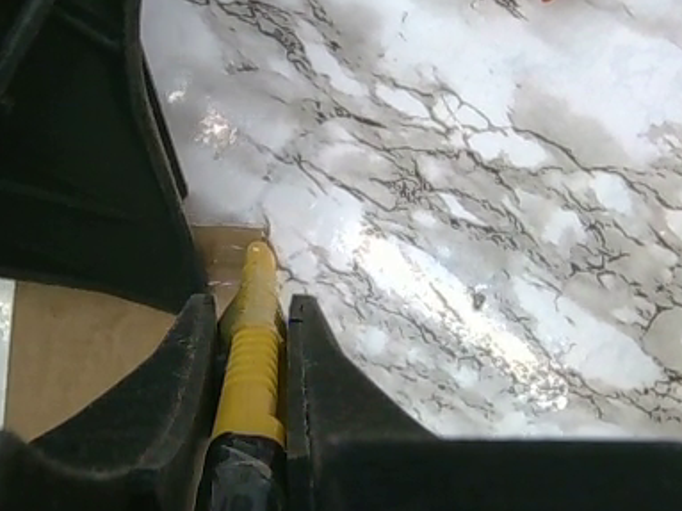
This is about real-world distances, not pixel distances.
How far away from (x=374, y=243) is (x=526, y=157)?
7.2 cm

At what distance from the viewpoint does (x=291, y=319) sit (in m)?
0.129

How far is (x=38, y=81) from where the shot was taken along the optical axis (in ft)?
0.476

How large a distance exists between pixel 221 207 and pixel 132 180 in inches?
4.14

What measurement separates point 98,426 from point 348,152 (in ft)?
0.690

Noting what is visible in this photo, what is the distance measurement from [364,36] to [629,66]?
0.371 feet

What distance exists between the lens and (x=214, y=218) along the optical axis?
27.3 centimetres

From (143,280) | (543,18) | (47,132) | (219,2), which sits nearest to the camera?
(47,132)

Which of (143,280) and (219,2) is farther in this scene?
(219,2)

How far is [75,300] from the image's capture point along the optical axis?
0.246 metres

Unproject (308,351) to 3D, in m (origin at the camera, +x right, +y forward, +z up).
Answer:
(-0.005, 0.111, -0.015)

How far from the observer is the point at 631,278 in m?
0.303

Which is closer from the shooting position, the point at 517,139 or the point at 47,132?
the point at 47,132

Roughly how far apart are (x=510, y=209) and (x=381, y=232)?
54mm

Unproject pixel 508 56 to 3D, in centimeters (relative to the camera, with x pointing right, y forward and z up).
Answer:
(6.8, 28.9, 8.2)

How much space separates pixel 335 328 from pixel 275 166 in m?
0.069

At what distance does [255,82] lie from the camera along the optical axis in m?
0.272

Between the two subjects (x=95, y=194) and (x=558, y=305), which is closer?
(x=95, y=194)

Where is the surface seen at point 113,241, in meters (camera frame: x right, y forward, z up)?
(-0.059, 0.176, 0.004)

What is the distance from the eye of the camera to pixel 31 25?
127mm

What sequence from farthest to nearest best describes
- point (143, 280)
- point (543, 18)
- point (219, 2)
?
point (543, 18), point (219, 2), point (143, 280)

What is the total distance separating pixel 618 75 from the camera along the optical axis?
29.7cm

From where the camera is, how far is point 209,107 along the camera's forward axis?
27.0 cm
